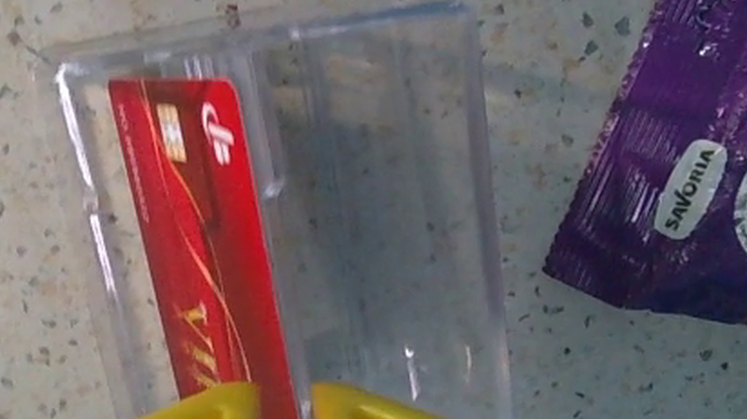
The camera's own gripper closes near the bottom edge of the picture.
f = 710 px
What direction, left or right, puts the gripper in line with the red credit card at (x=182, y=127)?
Left for the red credit card at (x=182, y=127).
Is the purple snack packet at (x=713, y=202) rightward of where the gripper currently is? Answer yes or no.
Yes.
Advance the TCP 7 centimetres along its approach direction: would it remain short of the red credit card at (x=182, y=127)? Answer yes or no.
No.
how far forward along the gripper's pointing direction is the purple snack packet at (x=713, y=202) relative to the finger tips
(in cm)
6.8 centimetres.
